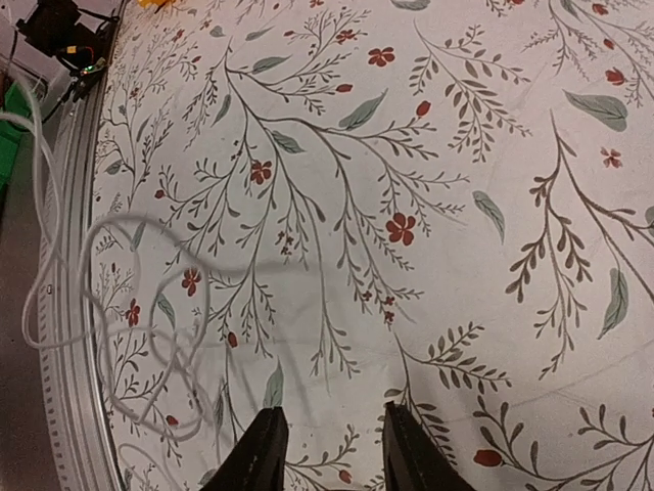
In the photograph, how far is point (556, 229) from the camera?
119 mm

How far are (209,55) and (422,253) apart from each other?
0.24 meters

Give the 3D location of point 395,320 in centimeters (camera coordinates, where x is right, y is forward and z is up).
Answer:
(2.7, 13.8, -3.2)

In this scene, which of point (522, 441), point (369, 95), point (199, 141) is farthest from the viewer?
point (199, 141)

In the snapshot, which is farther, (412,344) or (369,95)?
(369,95)

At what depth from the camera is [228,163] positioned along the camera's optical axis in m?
0.20

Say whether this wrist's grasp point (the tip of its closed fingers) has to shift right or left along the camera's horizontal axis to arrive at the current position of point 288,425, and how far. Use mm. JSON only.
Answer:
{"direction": "left", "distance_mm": 20}

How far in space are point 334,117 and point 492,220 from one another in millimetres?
99

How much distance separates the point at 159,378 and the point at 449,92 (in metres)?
0.23

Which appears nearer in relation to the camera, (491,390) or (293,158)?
(491,390)

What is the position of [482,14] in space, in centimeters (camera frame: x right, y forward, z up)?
(8.9, 15.8, 13.2)

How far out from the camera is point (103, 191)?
0.27m

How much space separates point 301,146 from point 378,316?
3.88 inches

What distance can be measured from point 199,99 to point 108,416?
0.25 meters

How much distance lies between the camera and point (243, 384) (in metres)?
0.16

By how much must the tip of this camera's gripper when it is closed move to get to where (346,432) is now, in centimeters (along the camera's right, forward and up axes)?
(0.6, 4.0, -2.8)

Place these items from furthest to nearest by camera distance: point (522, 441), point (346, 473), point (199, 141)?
1. point (199, 141)
2. point (346, 473)
3. point (522, 441)

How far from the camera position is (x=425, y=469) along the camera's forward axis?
0.198ft

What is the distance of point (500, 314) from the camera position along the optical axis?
0.12 m

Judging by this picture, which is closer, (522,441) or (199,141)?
(522,441)

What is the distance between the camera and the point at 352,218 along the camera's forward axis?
15.9cm

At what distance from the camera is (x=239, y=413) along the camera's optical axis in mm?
156

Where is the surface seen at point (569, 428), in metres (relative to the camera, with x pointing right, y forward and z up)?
(0.091, 0.097, -0.070)

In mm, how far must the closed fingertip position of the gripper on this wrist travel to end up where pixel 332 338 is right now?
55

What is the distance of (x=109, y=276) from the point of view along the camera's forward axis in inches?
9.19

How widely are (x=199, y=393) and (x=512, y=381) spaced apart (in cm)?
15.4

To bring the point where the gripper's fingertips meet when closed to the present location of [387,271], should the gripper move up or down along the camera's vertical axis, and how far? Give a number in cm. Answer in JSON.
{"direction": "up", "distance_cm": 4.0}
